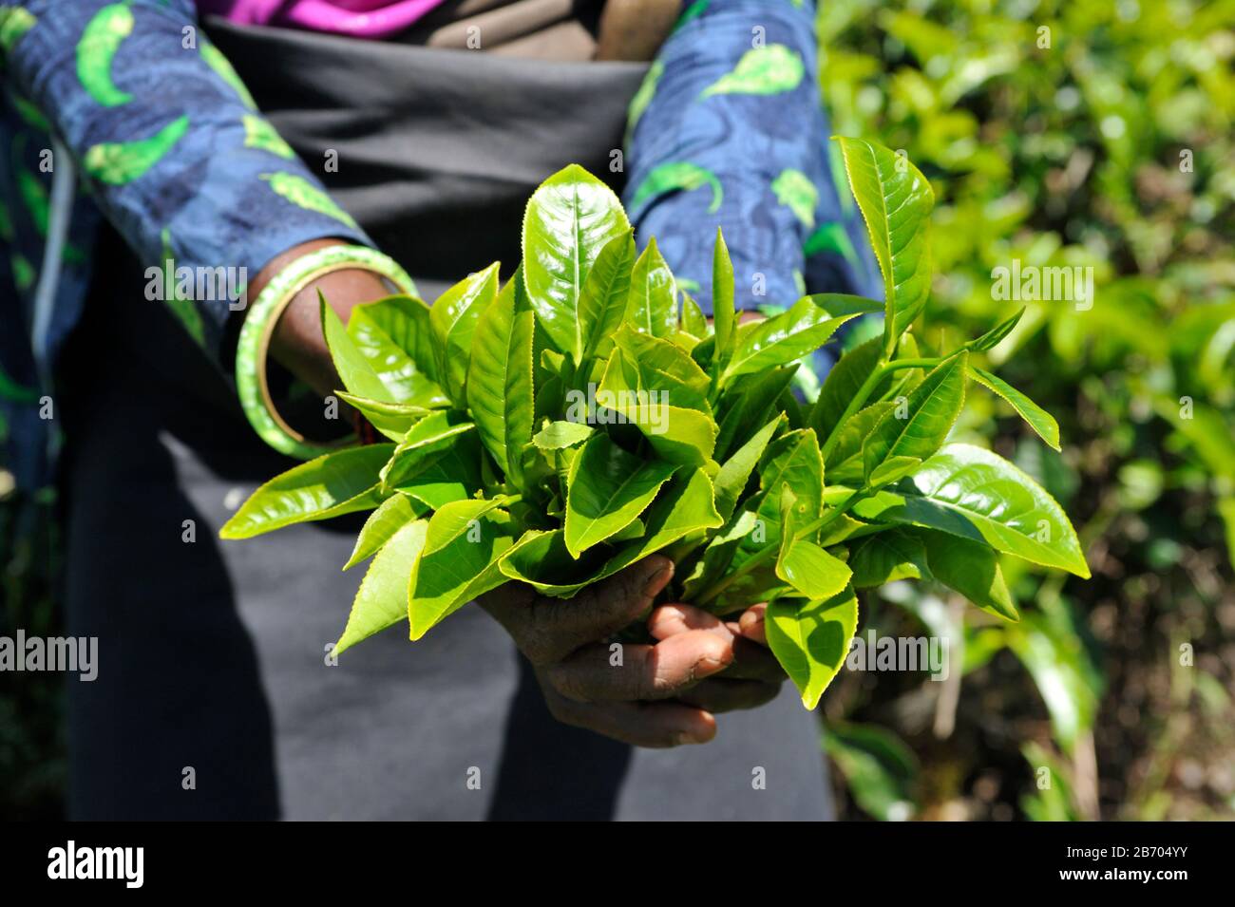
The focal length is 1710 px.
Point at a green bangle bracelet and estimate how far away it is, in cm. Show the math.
Pixel: (266, 330)
Edges: (251, 424), (342, 246)
Span in the image = sqrt((342 - 251)^2 + (424 - 246)^2) = 200 px
True span ≈ 6.7 cm
Distance from the camera = focal length * true span / span in the image = 1710 * 6.7 / 200 = 57.3 cm
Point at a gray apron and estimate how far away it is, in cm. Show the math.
Pixel: (285, 592)
Edges: (341, 42), (341, 813)
Span in the image = 813 - 42 = 771 px
True span ≈ 30.4 cm
Distance from the camera = focal length * true span / span in the image = 1710 * 30.4 / 771 = 67.4 cm
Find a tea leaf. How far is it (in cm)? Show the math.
Pixel: (984, 508)
Edges: (859, 503), (1078, 540)
Span in the image = sqrt((1078 - 859)^2 + (540 - 503)^2) = 222 px
True span ≈ 6.7 cm
Distance from the camera = focal length * true span / span in the image = 1710 * 6.7 / 222 = 51.6 cm
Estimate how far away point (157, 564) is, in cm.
67.2
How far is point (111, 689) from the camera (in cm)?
66.9
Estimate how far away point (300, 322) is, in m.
0.563
